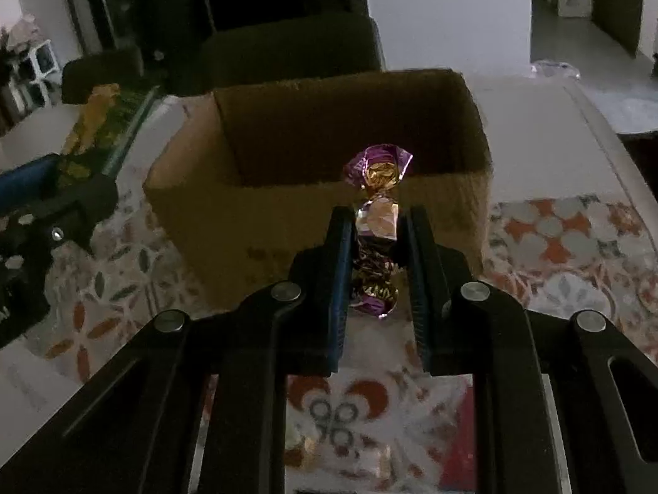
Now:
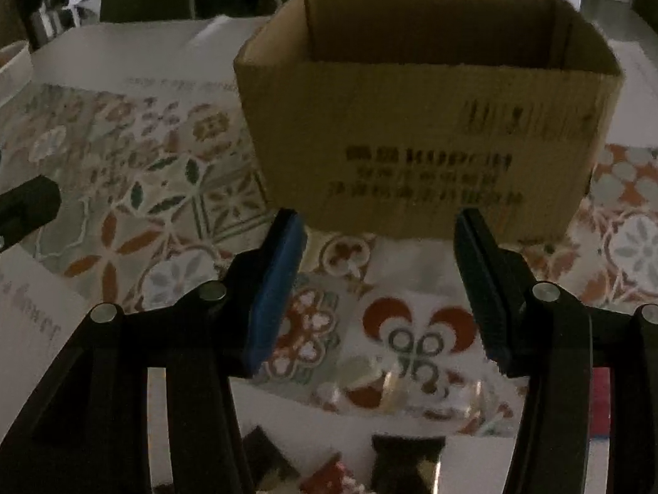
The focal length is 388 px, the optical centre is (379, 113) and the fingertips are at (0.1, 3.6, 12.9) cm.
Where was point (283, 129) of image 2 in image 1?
[194, 236]
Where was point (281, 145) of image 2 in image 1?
[196, 248]
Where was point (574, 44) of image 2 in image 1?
[464, 127]
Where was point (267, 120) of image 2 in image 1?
[182, 231]
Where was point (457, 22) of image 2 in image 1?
[355, 109]
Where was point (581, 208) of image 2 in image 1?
[497, 274]
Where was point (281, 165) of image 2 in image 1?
[203, 265]
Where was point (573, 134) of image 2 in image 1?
[447, 228]
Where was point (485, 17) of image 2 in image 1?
[381, 102]
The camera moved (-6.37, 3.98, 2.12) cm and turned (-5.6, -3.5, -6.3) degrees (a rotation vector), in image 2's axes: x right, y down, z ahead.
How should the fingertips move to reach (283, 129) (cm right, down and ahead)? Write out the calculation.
Match in image 1: (194, 236)
Lens distortion: too large to triangulate
Estimated depth ≈ 23.3 cm
Right of the camera = (x − centre x) × depth ÷ focal length = (283 − 379) × 23.3 ÷ 388 = -5.8 cm
Down from the camera = (y − centre y) × depth ÷ focal length = (129 − 113) × 23.3 ÷ 388 = 1.0 cm
From the fingertips = (right, down, depth) − fingertips = (-5.8, 1.0, 23.3) − (0.1, 3.6, 12.9) = (-5.9, -2.6, 10.4) cm
Is that point where the fingertips would close? no
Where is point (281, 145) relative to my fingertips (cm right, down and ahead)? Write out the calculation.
Match in image 1: (196, 248)
Lens distortion: too large to triangulate
Estimated depth ≈ 24.1 cm
Right of the camera = (x − centre x) × depth ÷ focal length = (281 − 379) × 24.1 ÷ 388 = -6.1 cm
Down from the camera = (y − centre y) × depth ÷ focal length = (145 − 113) × 24.1 ÷ 388 = 2.0 cm
From the fingertips = (right, down, depth) − fingertips = (-6.1, 2.0, 24.1) − (0.1, 3.6, 12.9) = (-6.2, -1.6, 11.2) cm
Is that point where the fingertips would close? no
